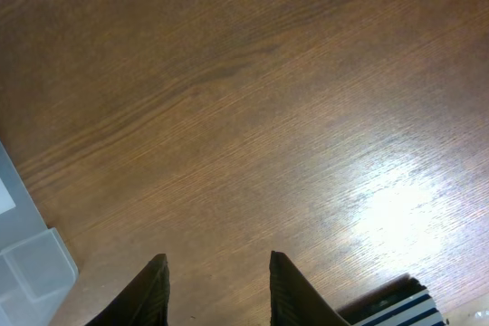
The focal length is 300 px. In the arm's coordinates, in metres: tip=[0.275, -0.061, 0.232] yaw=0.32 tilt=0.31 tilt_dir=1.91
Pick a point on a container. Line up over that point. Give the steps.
Container: at (2, 271)
Where the gripper would land: (214, 166)
Offset right in the image ~ -0.259 m
Offset up in the image ~ -0.129 m
Image right, in the arm's axes = (cos(yaw), sin(yaw)) = (cos(0.32), sin(0.32)) = (0.949, 0.315)
Image up, in the arm's axes = (-sin(yaw), cos(yaw)) = (-0.315, 0.949)
Move = offset right * image right + offset up * image up = -0.259 * (0.949, 0.315) + (-0.129) * (-0.315, 0.949) = (-0.205, -0.204) m
New position = tip + move = (0.275, -0.061) + (-0.205, -0.204) = (0.070, -0.265) m
Length of the move = sqrt((-0.205)**2 + (-0.204)**2) = 0.289 m
Lined up before the move (within 0.02 m)? 0.289 >= 0.02, so no
